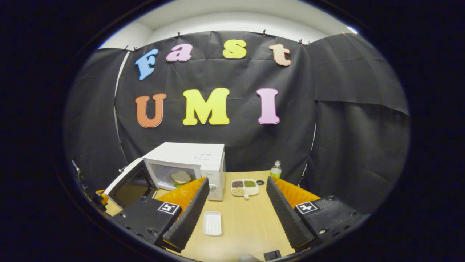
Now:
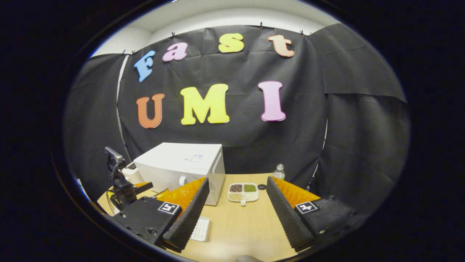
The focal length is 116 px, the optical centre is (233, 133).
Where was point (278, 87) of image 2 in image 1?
[274, 94]
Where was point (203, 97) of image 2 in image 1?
[205, 100]
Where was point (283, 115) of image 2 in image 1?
[278, 119]
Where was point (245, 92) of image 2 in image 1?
[244, 97]
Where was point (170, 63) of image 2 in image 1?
[174, 64]
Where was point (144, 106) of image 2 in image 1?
[144, 105]
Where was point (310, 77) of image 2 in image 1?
[303, 85]
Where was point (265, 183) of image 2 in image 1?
[263, 181]
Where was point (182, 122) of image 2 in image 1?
[184, 122]
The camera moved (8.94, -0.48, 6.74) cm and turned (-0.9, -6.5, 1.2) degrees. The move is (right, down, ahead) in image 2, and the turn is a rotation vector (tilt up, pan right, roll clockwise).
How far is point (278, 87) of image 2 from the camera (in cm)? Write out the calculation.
In image 1: (274, 94)
Lens distortion: too large to triangulate
Estimated depth ≈ 69.1 cm
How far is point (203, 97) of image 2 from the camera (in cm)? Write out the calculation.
In image 1: (205, 100)
Lens distortion: too large to triangulate
Estimated depth ≈ 75.4 cm
